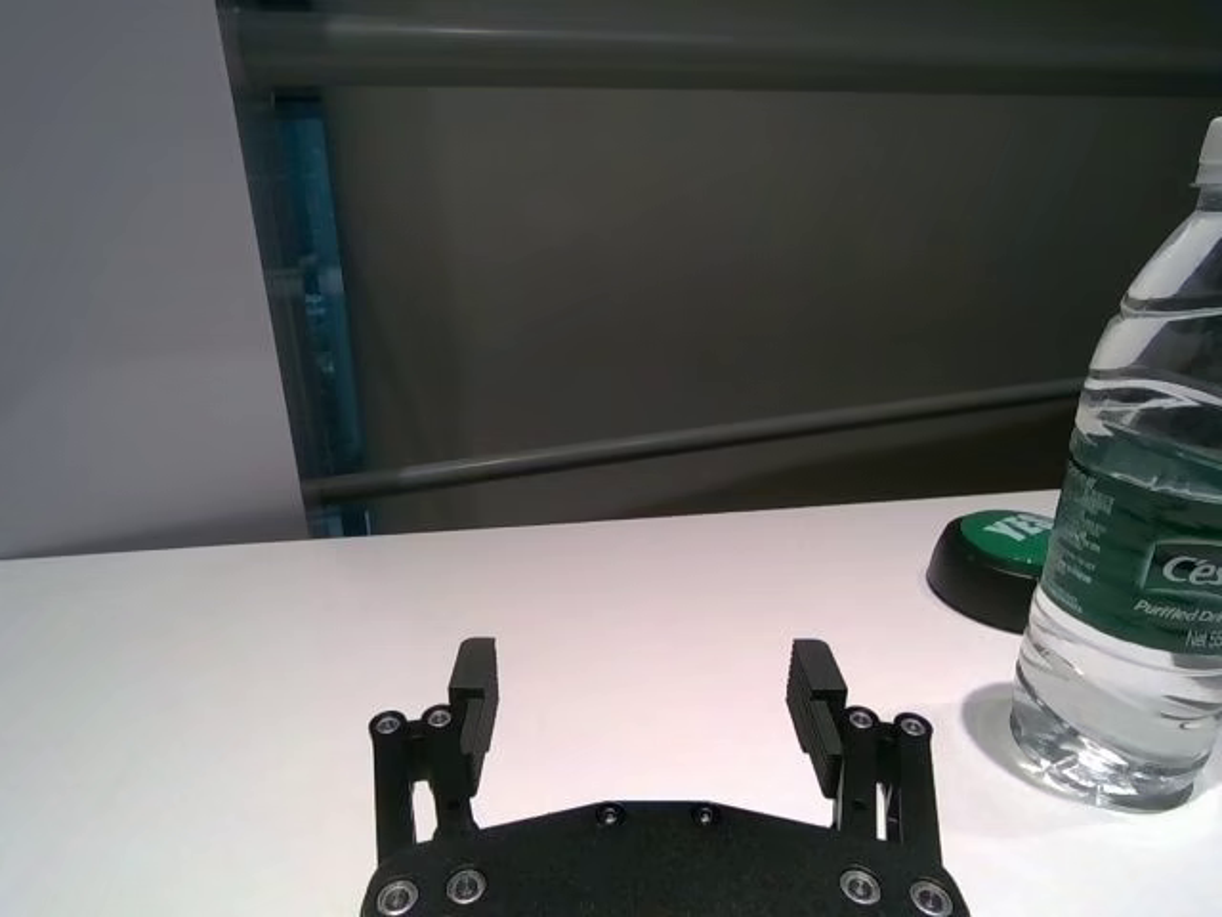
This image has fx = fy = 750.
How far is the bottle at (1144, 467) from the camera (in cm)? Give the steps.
Physical size: about 19.8 cm
Endpoints: (1105, 804), (1171, 235)
Size in the image = sqrt((1171 - 1105)^2 + (804 - 235)^2) = 573 px
Distance from the camera = focal length * physical size / size in the image = 750 * 19.8 / 573 = 25.9 cm
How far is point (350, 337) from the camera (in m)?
0.84
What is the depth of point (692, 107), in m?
0.85
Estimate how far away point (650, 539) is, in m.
0.47
